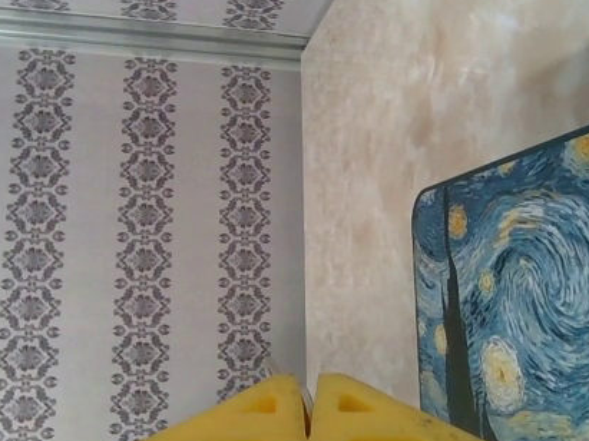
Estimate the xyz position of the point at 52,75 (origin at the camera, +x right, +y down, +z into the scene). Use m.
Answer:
(-0.321, -0.193, 0.743)

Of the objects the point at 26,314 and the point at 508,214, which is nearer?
the point at 508,214

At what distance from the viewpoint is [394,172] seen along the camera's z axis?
45.2 centimetres

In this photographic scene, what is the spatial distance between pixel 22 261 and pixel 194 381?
0.867 ft

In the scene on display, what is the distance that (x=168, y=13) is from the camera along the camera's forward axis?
0.731 m

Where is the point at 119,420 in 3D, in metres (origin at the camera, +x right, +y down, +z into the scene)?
(-0.218, 0.248, 0.716)

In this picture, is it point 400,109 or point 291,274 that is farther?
point 291,274

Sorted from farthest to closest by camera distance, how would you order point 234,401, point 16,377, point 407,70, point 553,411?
point 16,377 > point 407,70 > point 553,411 > point 234,401

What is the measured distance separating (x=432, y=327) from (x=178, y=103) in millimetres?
629

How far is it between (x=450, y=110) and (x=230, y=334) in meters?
0.492

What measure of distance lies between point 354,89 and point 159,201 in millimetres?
335

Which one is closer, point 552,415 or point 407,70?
point 552,415

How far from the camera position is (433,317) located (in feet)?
0.735

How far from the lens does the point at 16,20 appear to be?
0.720 metres

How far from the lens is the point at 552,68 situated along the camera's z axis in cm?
26.4

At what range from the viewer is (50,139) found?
2.409ft

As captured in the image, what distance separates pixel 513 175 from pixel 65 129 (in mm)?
686

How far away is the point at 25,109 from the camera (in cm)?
73.0

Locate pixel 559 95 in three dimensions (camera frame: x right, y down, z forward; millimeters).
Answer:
(125, -59, 259)

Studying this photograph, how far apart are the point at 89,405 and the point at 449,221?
0.630 metres

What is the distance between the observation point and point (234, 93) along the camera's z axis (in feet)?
2.623

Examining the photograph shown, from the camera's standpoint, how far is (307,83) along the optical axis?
728 mm

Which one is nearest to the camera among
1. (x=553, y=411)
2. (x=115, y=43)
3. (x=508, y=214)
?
(x=553, y=411)
